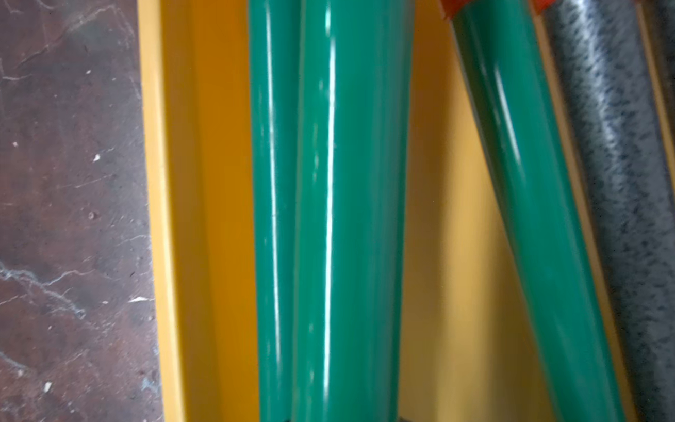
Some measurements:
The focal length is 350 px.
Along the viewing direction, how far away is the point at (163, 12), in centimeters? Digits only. 11.8
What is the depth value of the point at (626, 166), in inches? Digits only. 3.9
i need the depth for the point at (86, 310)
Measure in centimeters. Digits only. 18.7
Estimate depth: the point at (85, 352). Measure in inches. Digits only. 7.3
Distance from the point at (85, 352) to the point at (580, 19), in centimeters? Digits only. 25.1
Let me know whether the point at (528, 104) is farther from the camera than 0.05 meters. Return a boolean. true
